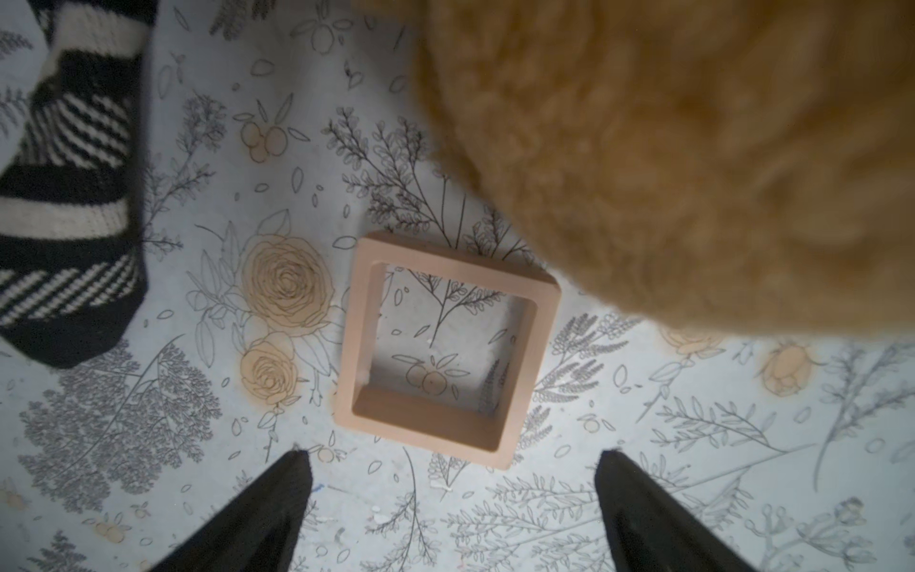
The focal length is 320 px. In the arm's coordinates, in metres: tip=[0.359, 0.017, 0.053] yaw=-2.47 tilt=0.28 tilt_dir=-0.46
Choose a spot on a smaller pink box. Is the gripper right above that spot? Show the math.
Smaller pink box: at (426, 426)
Spot straight below the gripper: (466, 391)
Gap right in the image ≈ -0.015 m
Gap up in the image ≈ -0.006 m
Image right, in the arm's axes = (cos(yaw), sin(yaw)) = (cos(-2.47), sin(-2.47)) = (-0.783, -0.622)
Image up, in the arm's axes = (-sin(yaw), cos(yaw)) = (0.622, -0.783)
Move = gap right * image right + gap up * image up = -0.015 * (-0.783, -0.622) + (-0.006) * (0.622, -0.783) = (0.008, 0.014) m
Goal = tip + move = (0.359, 0.017) + (0.008, 0.014) = (0.367, 0.031) m
Distance to move = sqrt(0.008^2 + 0.014^2) = 0.016 m
Lined up (within 0.02 m)? 0.016 < 0.02, so yes
